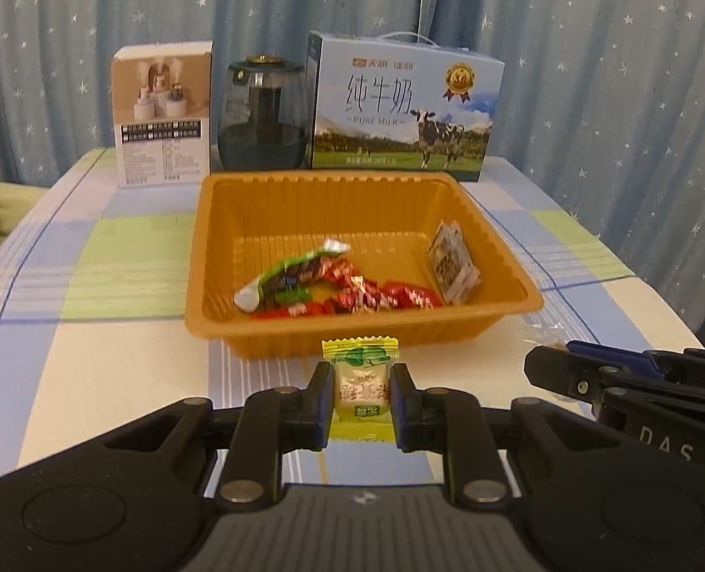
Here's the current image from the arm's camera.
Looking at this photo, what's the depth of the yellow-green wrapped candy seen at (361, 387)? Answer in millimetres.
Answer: ~148 mm
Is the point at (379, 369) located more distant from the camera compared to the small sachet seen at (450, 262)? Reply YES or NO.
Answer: NO
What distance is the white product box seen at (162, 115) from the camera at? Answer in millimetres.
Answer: ~464 mm
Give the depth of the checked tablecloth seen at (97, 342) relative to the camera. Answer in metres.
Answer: ~0.302 m
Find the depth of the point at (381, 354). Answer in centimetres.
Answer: ~16.2 cm
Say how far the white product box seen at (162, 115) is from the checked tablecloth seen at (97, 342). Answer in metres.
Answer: ~0.314 m
